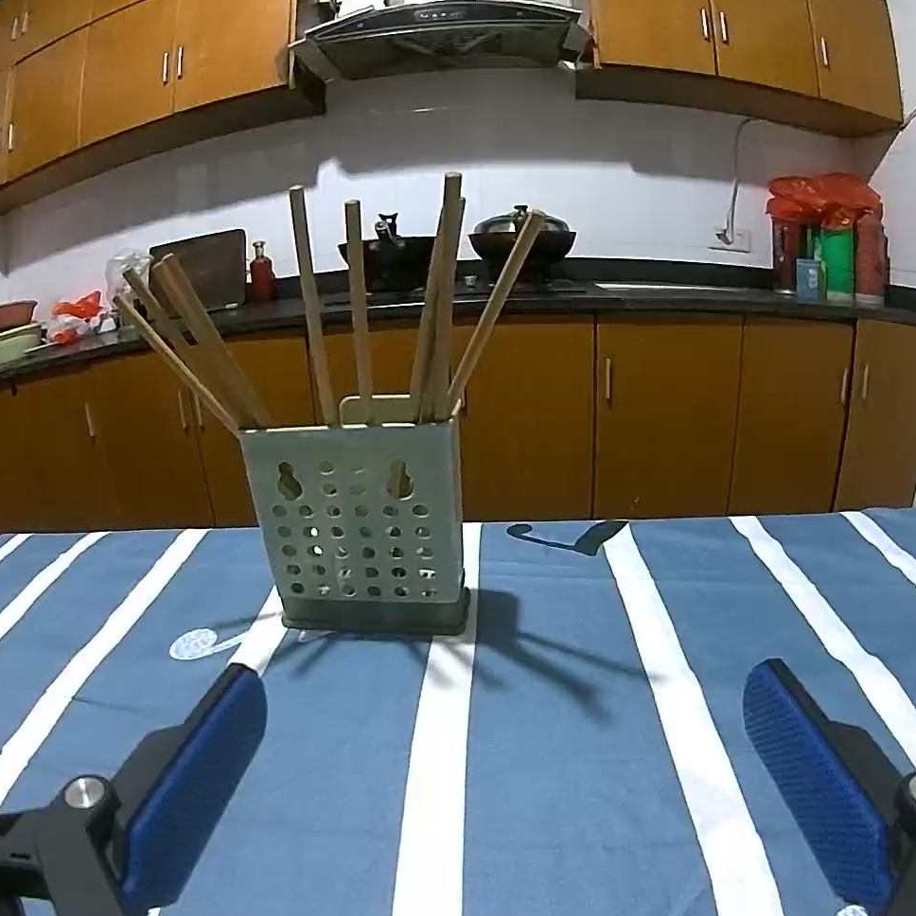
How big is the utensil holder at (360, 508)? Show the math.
Real span ≈ 15.7 cm
Edges: (346, 399), (363, 632)
Span in pixels = √((363 − 346)² + (632 − 399)²) = 234 px
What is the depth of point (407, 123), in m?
1.690
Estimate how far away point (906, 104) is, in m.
1.287
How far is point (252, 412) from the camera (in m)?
0.318
